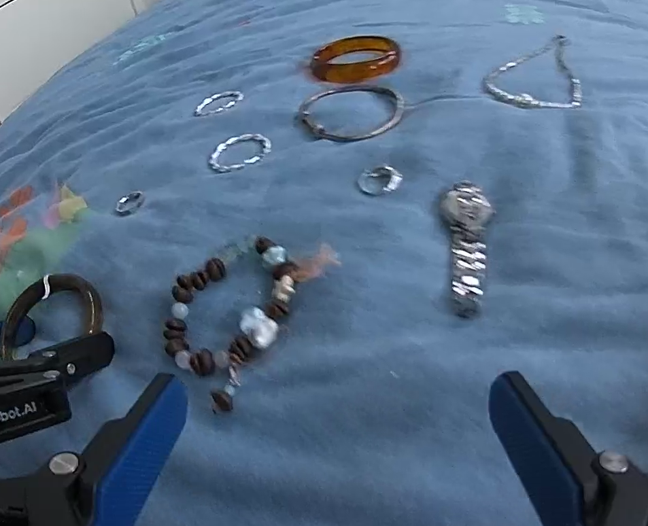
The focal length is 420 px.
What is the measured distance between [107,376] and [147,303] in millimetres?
42

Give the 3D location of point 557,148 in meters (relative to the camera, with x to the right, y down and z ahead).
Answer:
(0.129, -0.064, 0.199)

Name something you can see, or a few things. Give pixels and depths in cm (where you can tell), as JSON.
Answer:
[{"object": "amber bangle", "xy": [356, 58]}, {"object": "beaded bracelet", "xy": [236, 312]}, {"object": "silver chain", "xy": [535, 85]}, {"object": "silver watch", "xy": [467, 244], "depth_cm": 17.3}, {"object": "thin metal bangle", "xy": [349, 112]}]

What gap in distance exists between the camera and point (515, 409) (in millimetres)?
90

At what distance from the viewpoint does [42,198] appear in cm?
29.0

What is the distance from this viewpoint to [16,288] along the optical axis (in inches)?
8.83

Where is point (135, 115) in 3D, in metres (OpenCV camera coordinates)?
(-0.172, -0.132, 0.335)

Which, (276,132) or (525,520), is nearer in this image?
(525,520)

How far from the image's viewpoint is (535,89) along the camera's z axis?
0.818 ft

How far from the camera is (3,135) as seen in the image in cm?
46.1

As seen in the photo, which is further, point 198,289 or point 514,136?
point 514,136

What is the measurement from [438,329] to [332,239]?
2.66 inches

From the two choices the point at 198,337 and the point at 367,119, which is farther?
the point at 367,119

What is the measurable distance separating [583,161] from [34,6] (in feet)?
4.504

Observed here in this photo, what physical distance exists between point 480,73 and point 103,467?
320 mm

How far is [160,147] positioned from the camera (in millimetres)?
284

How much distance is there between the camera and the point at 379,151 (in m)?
0.229

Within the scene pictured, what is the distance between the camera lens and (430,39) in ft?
1.083
